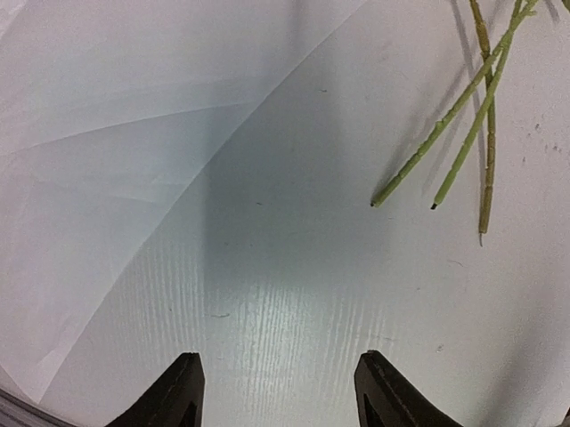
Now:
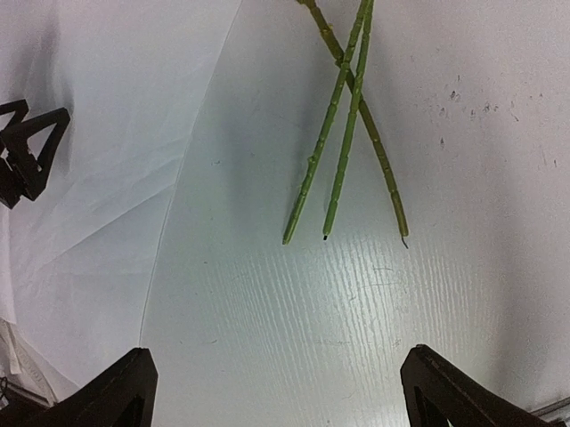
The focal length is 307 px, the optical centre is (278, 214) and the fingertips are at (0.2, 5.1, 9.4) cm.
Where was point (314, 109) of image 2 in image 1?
[437, 85]
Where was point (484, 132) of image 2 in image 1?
[549, 166]
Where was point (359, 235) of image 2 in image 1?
[444, 220]
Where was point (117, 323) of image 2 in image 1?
[79, 263]
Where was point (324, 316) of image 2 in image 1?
[383, 304]
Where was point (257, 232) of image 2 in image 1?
[343, 183]
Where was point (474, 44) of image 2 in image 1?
[555, 96]
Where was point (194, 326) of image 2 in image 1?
[204, 290]
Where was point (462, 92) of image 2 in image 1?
[543, 128]
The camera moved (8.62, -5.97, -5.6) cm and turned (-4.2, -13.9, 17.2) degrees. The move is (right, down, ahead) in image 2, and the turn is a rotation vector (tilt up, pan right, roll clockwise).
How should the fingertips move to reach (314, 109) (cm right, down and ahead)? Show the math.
Match in image 1: (437, 85)
Lens distortion: too large to triangulate
Depth ≈ 19.3 cm
Right of the camera ≈ 2.4 cm
Down from the camera ≈ -6.8 cm
From the fingertips = (right, down, depth) - fingertips = (2.4, -6.8, 19.3) - (0.2, 5.1, 9.4) = (2.2, -11.9, 9.9) cm
Would closing now pinch that exact spot? no
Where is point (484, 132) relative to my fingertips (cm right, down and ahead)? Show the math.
Match in image 1: (549, 166)
Lens distortion: too large to triangulate
Depth ≈ 16.8 cm
Right of the camera ≈ 13.7 cm
Down from the camera ≈ -5.4 cm
From the fingertips = (right, down, depth) - fingertips = (13.7, -5.4, 16.8) - (0.2, 5.1, 9.4) = (13.5, -10.5, 7.4) cm
Would closing now pinch that exact spot? no
